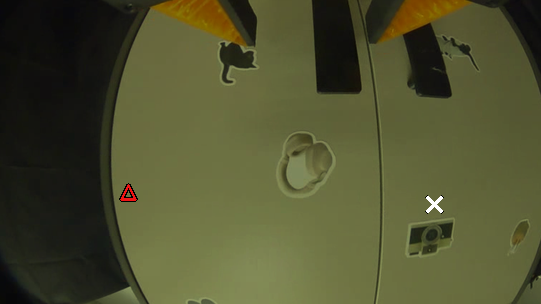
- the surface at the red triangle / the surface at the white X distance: 28.1 cm
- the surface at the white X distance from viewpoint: 15.0 cm
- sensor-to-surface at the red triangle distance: 19.4 cm
